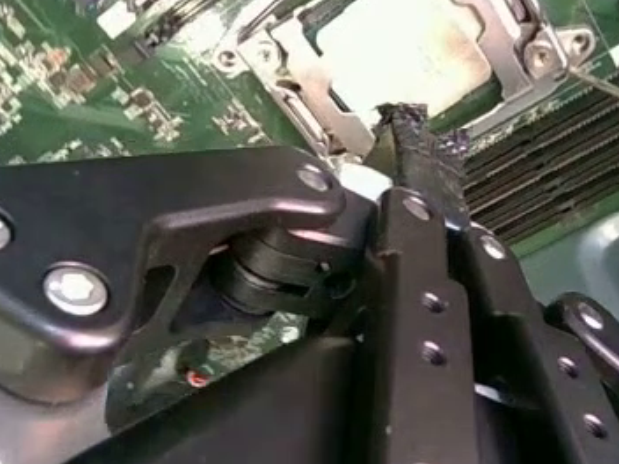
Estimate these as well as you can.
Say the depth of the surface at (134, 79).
approx. 0.227 m
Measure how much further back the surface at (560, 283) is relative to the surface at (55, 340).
approx. 0.165 m
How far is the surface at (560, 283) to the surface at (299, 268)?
approx. 0.150 m
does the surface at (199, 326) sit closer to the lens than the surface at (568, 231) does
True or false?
true
